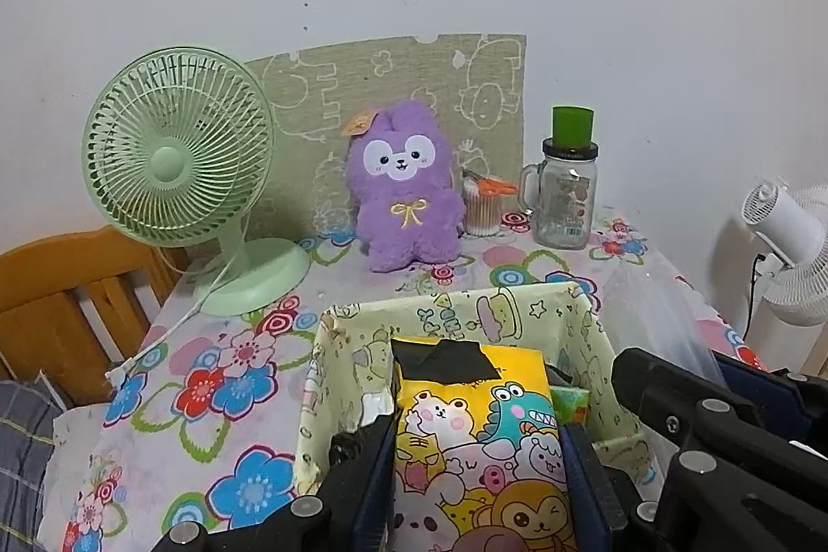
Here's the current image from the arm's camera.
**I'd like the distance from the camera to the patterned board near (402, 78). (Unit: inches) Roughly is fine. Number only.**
20

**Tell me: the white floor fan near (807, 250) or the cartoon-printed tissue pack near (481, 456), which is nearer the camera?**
cartoon-printed tissue pack

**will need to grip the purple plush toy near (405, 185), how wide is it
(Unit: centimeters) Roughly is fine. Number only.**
13

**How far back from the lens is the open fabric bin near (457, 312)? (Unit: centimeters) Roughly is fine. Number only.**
31

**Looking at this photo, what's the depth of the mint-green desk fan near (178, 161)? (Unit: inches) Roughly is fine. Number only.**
12

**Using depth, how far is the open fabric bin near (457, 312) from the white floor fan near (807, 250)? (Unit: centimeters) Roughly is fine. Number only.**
67

